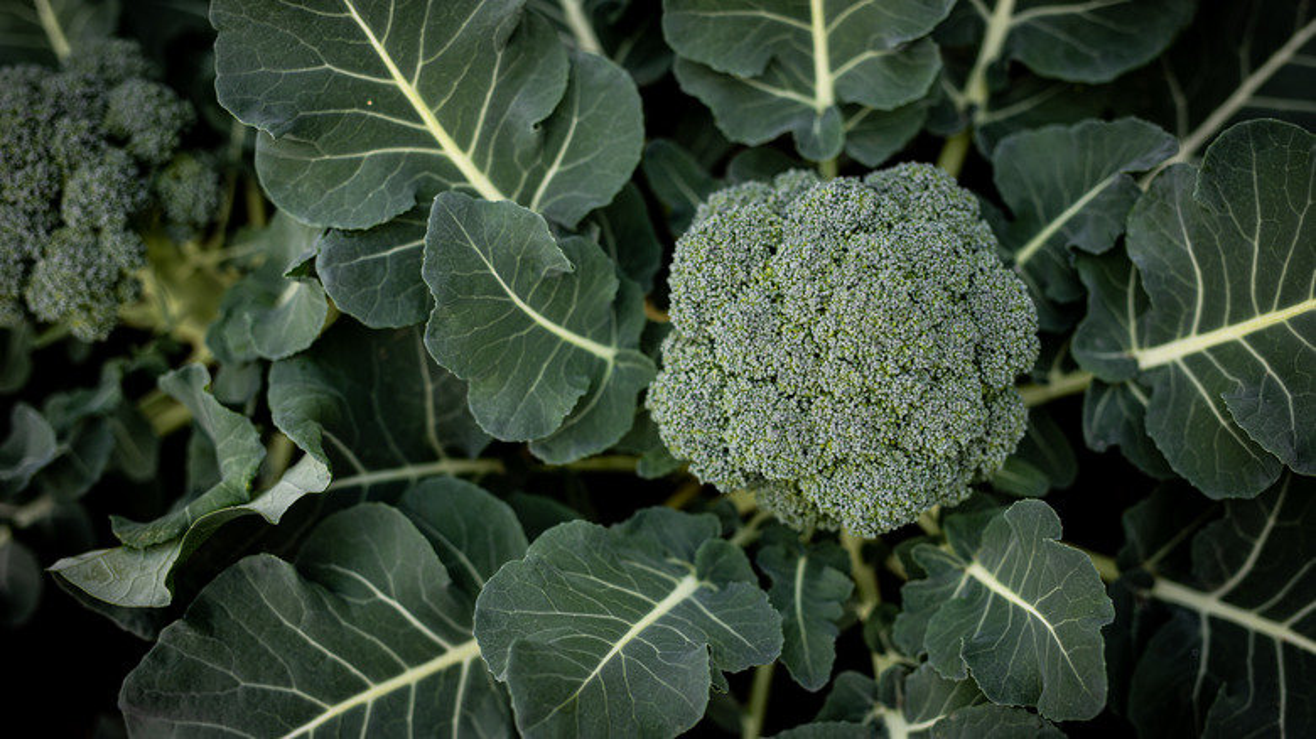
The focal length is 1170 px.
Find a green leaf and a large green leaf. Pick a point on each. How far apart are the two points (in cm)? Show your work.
Green leaf: at (532, 328), depth ≈ 49.0 cm
Large green leaf: at (1220, 311), depth ≈ 49.6 cm
Gap in the image plane ≈ 29.1 cm
Depth gap = 49.6 − 49.0 = 0.6 cm
Distance = √(gap in the image plane² + depth gap²) = √(29.1² + 0.6²) = 29.1 cm
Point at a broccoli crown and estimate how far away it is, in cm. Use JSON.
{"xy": [844, 346], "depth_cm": 46.7}
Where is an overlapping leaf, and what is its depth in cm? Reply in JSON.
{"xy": [189, 513], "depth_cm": 46.9}
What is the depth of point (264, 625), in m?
0.479
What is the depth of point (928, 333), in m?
0.467
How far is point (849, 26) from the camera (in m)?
0.528
